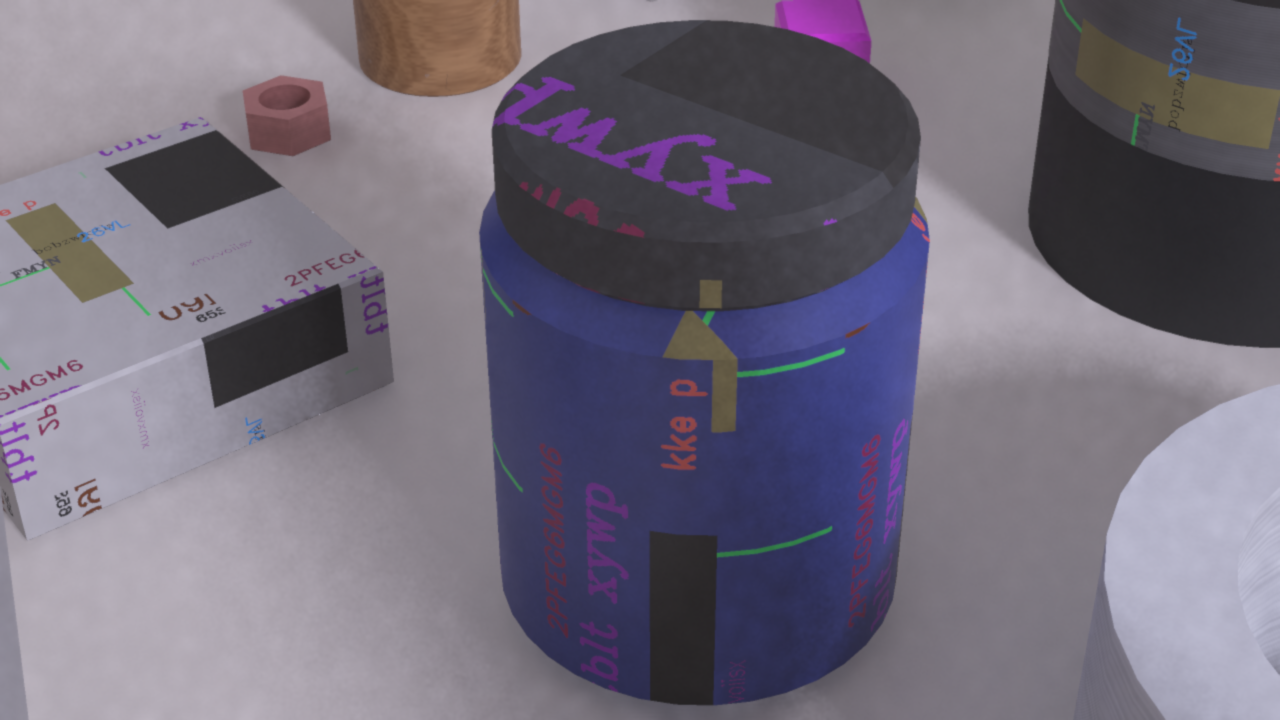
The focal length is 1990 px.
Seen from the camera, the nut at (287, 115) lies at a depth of 46.8cm.
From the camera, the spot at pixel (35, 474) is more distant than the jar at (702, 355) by 7.6cm.
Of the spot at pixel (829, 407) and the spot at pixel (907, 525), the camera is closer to the spot at pixel (829, 407).
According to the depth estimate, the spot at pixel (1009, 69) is 50.5cm from the camera.
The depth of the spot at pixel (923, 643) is 34.2cm.
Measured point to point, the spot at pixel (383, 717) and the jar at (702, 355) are 9.2cm apart.
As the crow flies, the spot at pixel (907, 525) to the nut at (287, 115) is 18.9cm.
